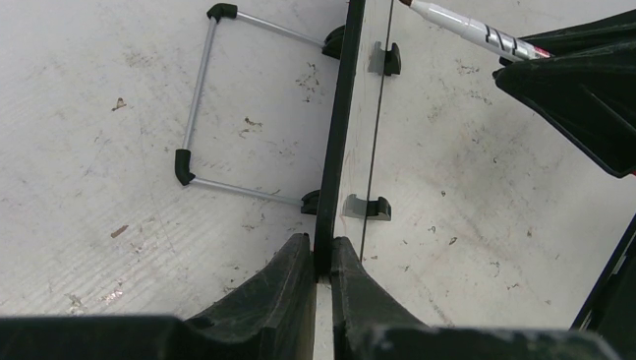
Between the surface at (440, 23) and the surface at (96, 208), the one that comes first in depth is the surface at (440, 23).
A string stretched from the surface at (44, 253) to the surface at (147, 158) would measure 8.8 centimetres.
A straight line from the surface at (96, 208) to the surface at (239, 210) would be 9.6 centimetres long.
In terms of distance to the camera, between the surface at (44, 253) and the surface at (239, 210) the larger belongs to the surface at (239, 210).
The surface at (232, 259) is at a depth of 31.3 centimetres.
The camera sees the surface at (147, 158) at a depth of 31.0 centimetres.
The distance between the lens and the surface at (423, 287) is 36.3 centimetres.
